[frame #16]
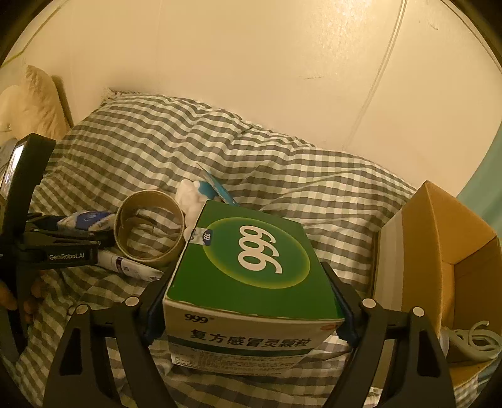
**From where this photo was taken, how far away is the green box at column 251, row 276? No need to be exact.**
The camera is 8cm from the green box at column 251, row 276.

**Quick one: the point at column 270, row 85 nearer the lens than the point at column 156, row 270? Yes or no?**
No

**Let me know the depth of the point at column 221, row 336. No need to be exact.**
Its depth is about 7cm.

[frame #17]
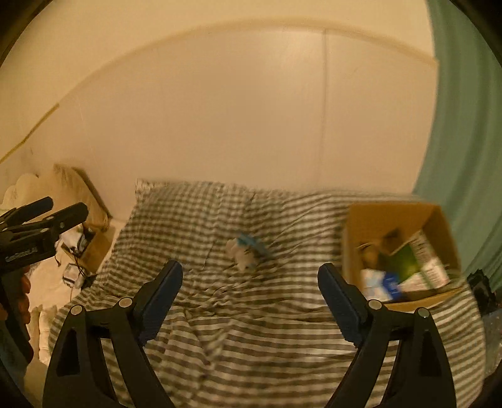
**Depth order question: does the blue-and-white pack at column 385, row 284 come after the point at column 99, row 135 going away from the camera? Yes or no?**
No

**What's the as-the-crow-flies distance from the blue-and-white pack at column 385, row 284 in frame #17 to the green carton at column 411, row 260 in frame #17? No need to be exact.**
They're about 7cm apart.

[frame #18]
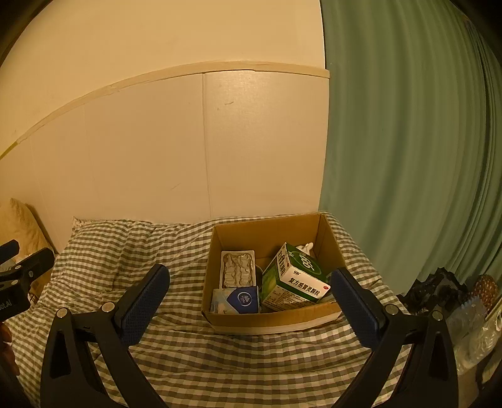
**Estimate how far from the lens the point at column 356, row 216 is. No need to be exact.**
68cm from the camera.

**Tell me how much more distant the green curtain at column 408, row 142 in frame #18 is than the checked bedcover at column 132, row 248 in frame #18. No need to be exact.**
Estimated 9cm.

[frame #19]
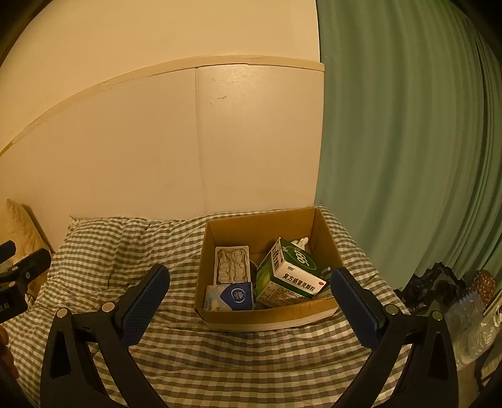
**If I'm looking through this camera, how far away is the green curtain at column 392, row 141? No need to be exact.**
Roughly 54cm from the viewpoint.

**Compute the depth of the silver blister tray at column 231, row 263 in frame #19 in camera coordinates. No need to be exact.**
Around 34cm.

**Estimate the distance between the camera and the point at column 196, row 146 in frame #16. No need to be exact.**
About 24cm from the camera.

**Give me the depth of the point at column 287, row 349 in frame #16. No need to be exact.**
It's about 8cm away.

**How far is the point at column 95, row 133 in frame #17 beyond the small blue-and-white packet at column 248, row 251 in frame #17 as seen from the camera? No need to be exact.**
Looks like 6cm.

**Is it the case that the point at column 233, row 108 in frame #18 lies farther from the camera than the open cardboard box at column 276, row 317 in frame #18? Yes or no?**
Yes

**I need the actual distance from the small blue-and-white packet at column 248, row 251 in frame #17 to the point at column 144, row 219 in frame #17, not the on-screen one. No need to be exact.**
Close to 28cm.

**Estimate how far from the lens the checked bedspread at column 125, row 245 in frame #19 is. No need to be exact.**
That's 42cm.

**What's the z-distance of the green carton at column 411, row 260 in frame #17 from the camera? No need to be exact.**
23cm or so.

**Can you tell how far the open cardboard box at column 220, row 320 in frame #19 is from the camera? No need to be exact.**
I'd estimate 23cm.

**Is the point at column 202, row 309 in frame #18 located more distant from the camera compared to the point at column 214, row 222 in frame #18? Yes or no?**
No

